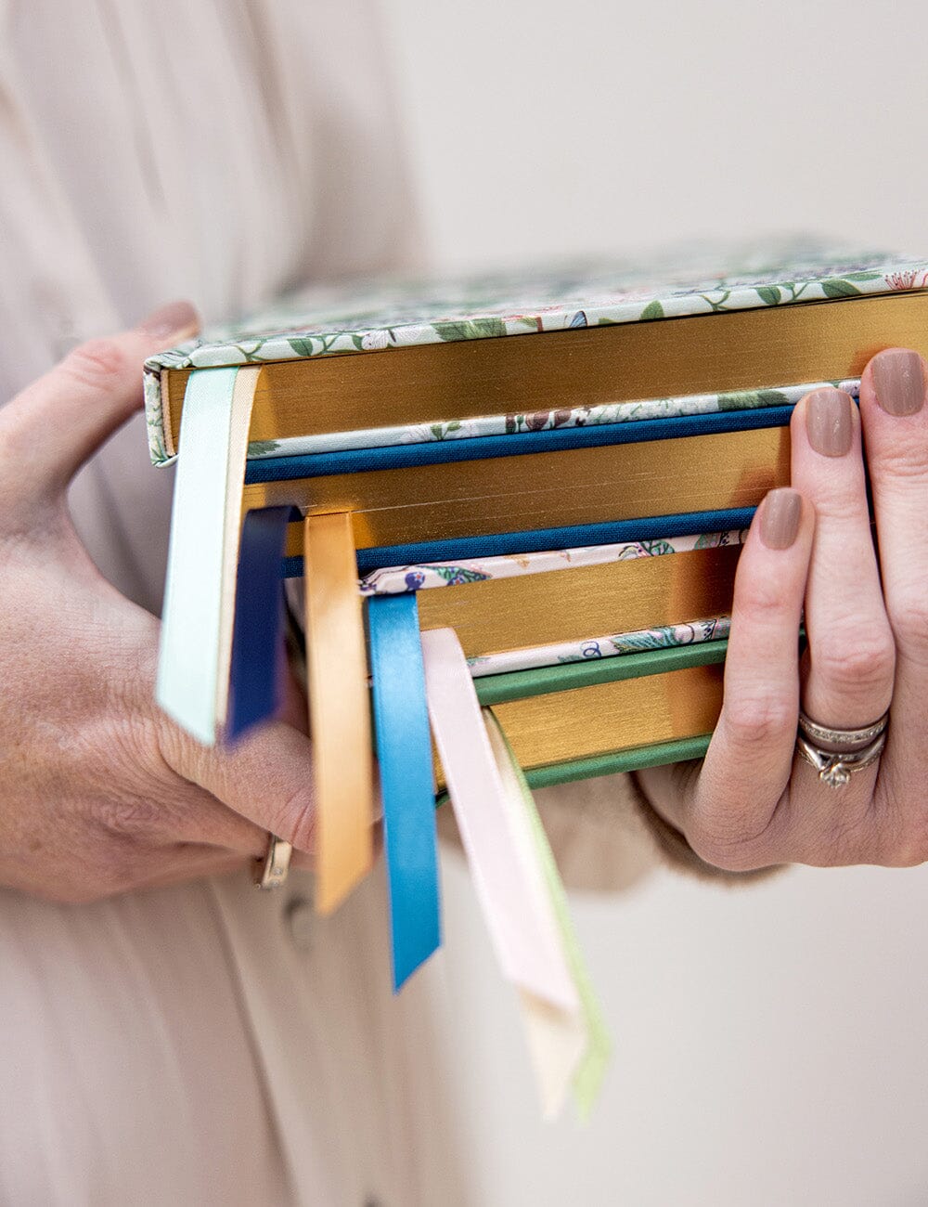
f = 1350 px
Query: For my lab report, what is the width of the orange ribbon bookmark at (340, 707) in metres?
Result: A gripper closing on the orange ribbon bookmark at (340, 707) needs an opening of about 0.011 m.
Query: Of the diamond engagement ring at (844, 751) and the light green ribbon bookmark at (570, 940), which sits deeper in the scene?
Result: Of the diamond engagement ring at (844, 751) and the light green ribbon bookmark at (570, 940), the one sitting further away is the diamond engagement ring.
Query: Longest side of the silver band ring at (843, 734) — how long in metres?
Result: Measured along its longest side, the silver band ring at (843, 734) is about 0.020 m.
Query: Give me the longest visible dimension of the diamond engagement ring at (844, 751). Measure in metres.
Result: The longest measurement of the diamond engagement ring at (844, 751) is around 0.021 m.
